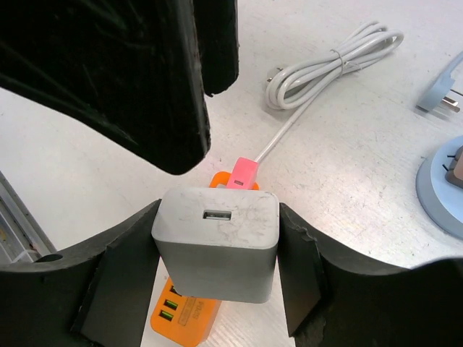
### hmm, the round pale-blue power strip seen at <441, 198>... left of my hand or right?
Right.

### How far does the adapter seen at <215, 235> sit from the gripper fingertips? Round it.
3 centimeters.

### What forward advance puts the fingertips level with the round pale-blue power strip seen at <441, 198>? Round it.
6 centimeters.

